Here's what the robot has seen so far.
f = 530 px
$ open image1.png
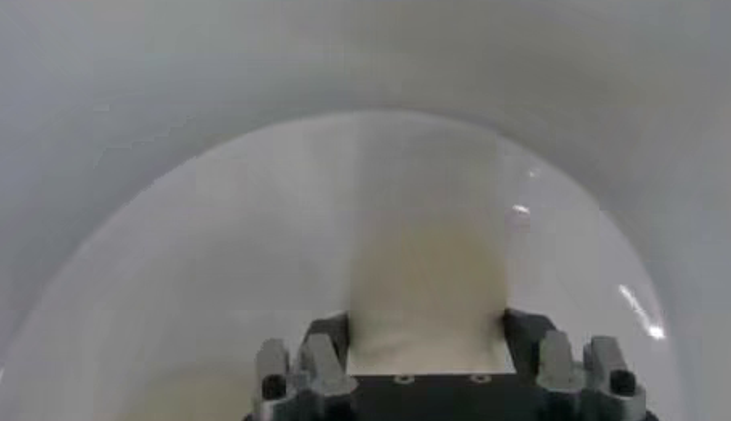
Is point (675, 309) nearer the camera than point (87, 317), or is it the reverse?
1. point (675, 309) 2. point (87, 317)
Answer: 2.
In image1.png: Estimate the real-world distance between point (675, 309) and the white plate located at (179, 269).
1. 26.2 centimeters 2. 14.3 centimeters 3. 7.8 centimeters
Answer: 1.
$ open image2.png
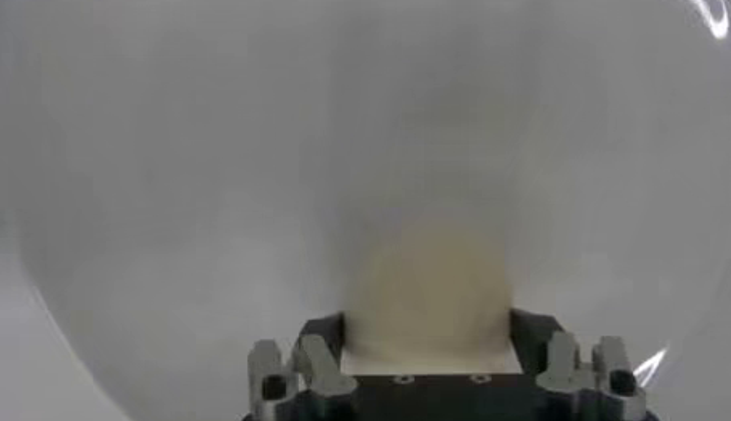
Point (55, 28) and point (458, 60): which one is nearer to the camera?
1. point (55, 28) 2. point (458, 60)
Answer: 1.
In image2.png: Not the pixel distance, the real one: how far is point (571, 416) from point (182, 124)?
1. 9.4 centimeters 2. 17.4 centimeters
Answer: 2.
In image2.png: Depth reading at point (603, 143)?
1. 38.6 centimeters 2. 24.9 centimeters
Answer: 2.
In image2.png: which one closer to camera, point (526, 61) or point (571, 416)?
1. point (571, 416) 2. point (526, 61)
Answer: 1.
